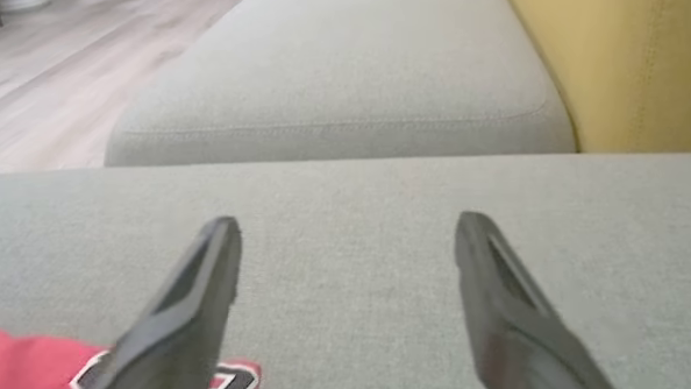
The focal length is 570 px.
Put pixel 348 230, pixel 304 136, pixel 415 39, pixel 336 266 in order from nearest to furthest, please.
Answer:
1. pixel 336 266
2. pixel 348 230
3. pixel 304 136
4. pixel 415 39

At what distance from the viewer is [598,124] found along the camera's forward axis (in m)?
0.60

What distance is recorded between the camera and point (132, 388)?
0.07 metres

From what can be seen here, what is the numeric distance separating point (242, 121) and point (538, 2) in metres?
0.49

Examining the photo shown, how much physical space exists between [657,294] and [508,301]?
0.806 ft

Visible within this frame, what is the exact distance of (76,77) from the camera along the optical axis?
201.4cm

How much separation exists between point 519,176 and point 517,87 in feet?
0.90

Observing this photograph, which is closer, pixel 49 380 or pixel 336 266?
pixel 49 380

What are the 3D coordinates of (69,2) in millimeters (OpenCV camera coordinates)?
(-1617, -1119, 3302)

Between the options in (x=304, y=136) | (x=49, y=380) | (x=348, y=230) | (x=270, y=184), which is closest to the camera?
(x=49, y=380)

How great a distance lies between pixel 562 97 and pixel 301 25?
396 millimetres

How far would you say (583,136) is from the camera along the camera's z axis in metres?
0.63

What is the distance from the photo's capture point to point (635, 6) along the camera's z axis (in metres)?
0.52

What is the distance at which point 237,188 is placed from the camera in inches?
17.31

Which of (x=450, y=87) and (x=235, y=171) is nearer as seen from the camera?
(x=235, y=171)

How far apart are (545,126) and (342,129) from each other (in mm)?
222

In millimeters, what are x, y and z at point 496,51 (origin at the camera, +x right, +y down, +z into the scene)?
(194, -184, 737)

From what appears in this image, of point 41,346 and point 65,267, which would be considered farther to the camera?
point 65,267

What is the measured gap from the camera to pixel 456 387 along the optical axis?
25.1 centimetres

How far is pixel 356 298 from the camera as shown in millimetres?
304

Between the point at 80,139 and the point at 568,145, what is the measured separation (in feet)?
4.32

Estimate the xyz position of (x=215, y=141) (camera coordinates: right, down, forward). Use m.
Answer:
(-0.149, -0.060, 0.654)

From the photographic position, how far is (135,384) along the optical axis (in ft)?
0.24
